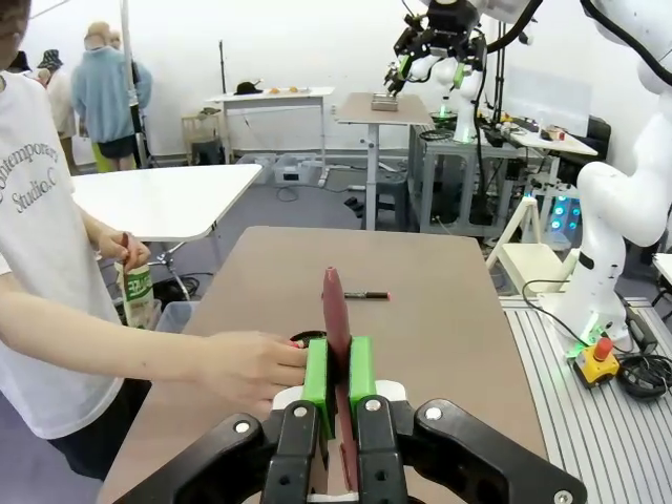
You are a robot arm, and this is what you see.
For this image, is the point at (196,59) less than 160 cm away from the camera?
Nope
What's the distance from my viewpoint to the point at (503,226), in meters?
The point at (503,226) lies at roughly 2.63 m from the camera.
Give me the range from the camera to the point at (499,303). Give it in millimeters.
From the lens, the point at (499,303) is about 722 mm away.
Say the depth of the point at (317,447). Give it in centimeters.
The point at (317,447) is at a depth of 9 cm.
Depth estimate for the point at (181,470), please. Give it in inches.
The point at (181,470) is at a depth of 3 in.
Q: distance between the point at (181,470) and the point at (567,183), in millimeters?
The estimated distance from the point at (567,183) to the point at (181,470) is 3200 mm.
